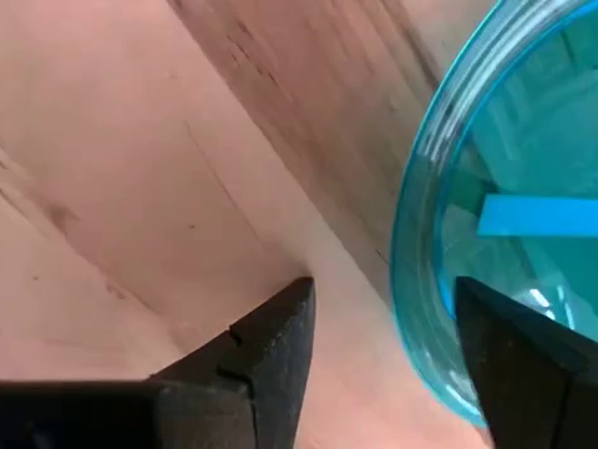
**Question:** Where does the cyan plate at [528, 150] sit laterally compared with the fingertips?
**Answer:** Right: 38 millimeters.

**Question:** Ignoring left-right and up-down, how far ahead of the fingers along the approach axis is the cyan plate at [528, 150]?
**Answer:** 13 millimeters.

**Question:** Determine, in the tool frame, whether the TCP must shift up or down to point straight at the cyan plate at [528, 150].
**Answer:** Up.

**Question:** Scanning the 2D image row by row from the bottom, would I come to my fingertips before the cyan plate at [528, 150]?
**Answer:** Yes.

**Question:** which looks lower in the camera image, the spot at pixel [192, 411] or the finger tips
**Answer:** The spot at pixel [192, 411].

